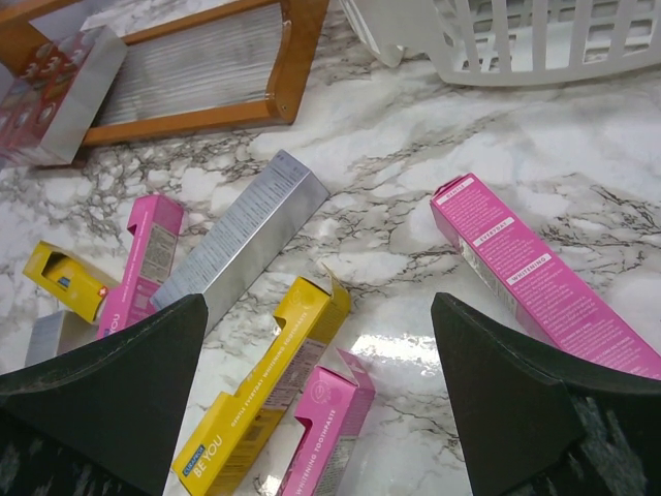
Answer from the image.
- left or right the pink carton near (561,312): right
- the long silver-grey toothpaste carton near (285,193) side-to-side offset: 30 mm left
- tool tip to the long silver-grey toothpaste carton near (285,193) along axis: 158 mm
